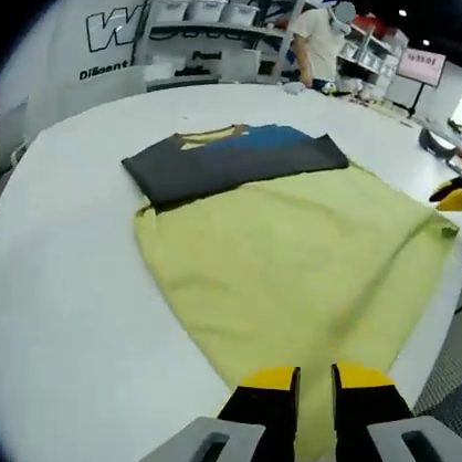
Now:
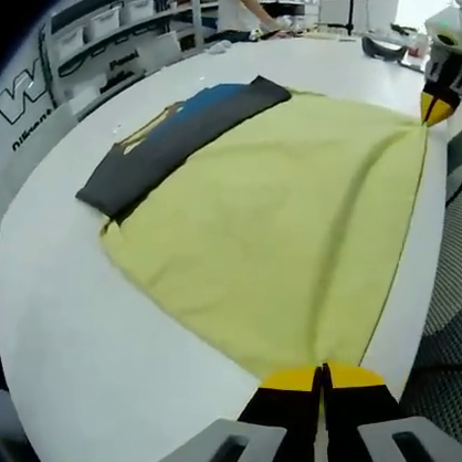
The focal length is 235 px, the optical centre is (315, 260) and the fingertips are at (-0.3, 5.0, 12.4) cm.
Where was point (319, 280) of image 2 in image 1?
[330, 345]
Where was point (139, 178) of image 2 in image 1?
[190, 181]
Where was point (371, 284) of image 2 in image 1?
[374, 359]
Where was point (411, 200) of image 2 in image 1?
[425, 299]
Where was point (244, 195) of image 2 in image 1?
[285, 244]
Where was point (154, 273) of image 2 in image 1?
[177, 278]
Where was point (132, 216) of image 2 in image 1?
[172, 212]
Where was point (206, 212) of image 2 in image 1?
[244, 244]
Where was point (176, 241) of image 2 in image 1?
[209, 259]
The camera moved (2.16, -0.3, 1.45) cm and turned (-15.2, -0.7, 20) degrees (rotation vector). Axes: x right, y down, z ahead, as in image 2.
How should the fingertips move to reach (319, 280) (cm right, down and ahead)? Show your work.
In image 1: (330, 345)
Lens distortion: small
With the camera's turn undone = (330, 345) rotated by (15.2, 0.7, -20) degrees = (348, 270)
Shift in x = 348 - 319 = 29 px
Pixels from centre = 348 - 315 = 33 px
Depth = (focal length × move right - pixels from centre × move ahead) / shift = (235 × 2.16 - 33 × 1.45) / 29 = (507.6 - 47.85) / 29 = 459.75 / 29 = 15.9 cm
Right of the camera = (x - centre x) × depth / focal length = (319 - 315) × 15.9 / 235 = 0.3 cm
Down from the camera = (y - centre y) × depth / focal length = (280 - 260) × 15.9 / 235 = 1.4 cm
From the fingertips = (right, down, depth) - fingertips = (0.3, 1.4, 15.9) - (-0.3, 5.0, 12.4) = (0.6, -3.6, 3.5) cm
Would closing now pinch that exact spot? no
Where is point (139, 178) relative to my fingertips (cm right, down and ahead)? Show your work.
In image 1: (190, 181)
Lens distortion: too large to triangulate
Depth ≈ 19.2 cm
Right of the camera ≈ -19.3 cm
Down from the camera ≈ -9.0 cm
From the fingertips = (right, down, depth) - fingertips = (-19.3, -9.0, 19.2) - (-0.3, 5.0, 12.4) = (-19.0, -14.0, 6.8) cm
Would closing now pinch that exact spot? no
